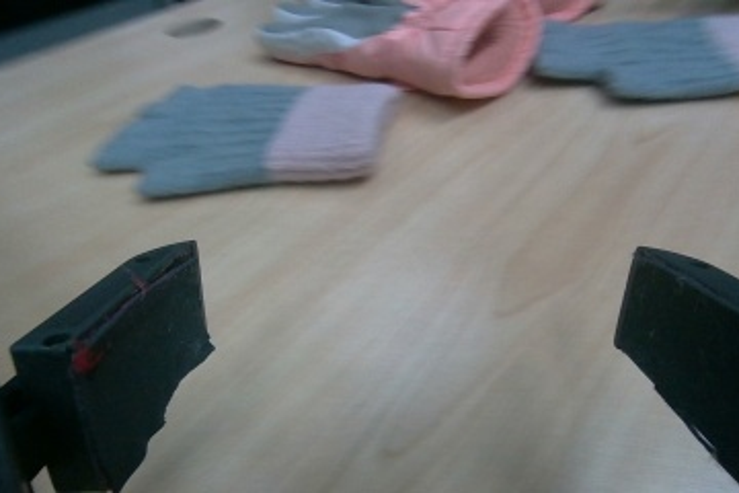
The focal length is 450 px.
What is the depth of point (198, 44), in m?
0.376
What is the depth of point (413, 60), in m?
0.243
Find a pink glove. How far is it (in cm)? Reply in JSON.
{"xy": [448, 46], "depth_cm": 22.5}
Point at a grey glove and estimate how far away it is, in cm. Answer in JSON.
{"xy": [245, 134], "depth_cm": 23.3}
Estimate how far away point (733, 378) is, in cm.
6.7
